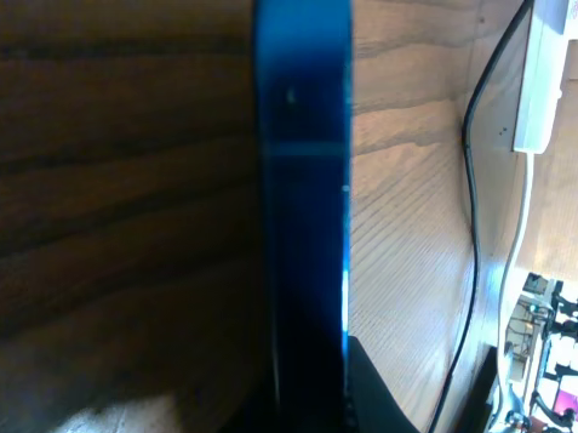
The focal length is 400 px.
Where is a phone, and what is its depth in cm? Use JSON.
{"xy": [302, 182], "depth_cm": 5.3}
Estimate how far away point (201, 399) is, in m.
0.101
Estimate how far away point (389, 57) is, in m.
0.146
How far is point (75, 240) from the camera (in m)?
0.068
